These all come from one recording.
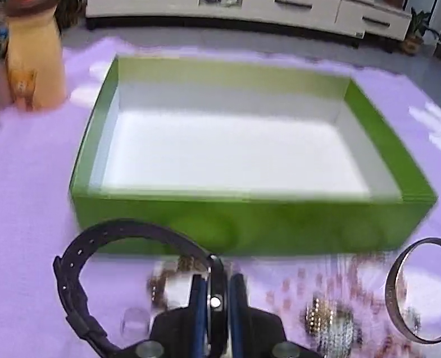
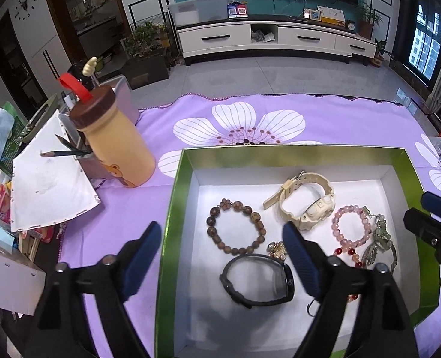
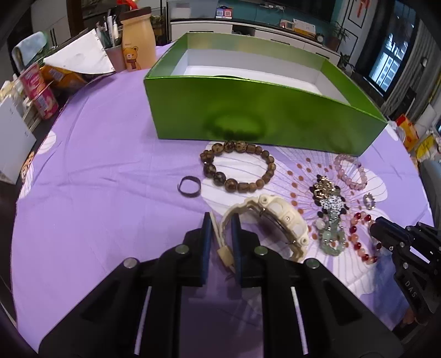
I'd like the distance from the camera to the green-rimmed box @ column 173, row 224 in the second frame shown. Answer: 14.7 cm
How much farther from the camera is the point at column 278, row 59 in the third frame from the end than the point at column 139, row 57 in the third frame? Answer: 32.5 cm
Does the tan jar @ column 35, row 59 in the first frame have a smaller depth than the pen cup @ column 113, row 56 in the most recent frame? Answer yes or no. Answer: no
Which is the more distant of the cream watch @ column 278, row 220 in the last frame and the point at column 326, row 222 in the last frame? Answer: the point at column 326, row 222 in the last frame
